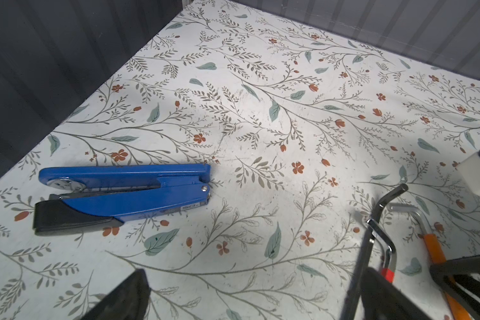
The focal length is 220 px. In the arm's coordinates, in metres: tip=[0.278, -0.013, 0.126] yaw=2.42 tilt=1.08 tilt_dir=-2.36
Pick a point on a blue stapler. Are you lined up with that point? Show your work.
Blue stapler: at (126, 195)
Where the gripper would land if lowered straight down: (236, 300)
Offset right in the image ~ -0.104 m
Offset up in the image ~ 0.075 m
Image right, in the arm's axes = (cos(yaw), sin(yaw)) = (cos(2.42), sin(2.42)) = (-0.751, 0.661)
Image up, in the arm's axes = (-sin(yaw), cos(yaw)) = (-0.661, -0.751)
Move = offset right * image right + offset up * image up = -0.104 * (-0.751, 0.661) + 0.075 * (-0.661, -0.751) = (0.029, -0.125) m
New position = tip + move = (0.278, -0.013) + (0.029, -0.125) = (0.307, -0.138) m
Length of the move = sqrt(0.029**2 + (-0.125)**2) = 0.128 m
Lined up (within 0.02 m)? 0.128 >= 0.02, so no
